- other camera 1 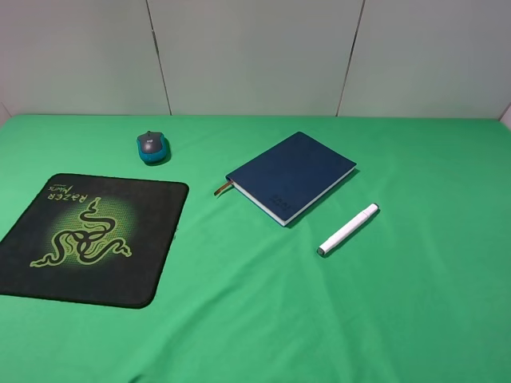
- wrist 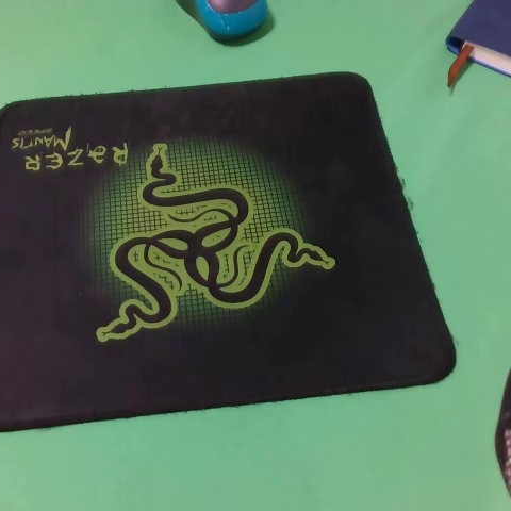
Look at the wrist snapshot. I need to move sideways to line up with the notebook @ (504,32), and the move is 21 cm right.
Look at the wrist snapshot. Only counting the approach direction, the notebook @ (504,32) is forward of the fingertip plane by 39 cm.
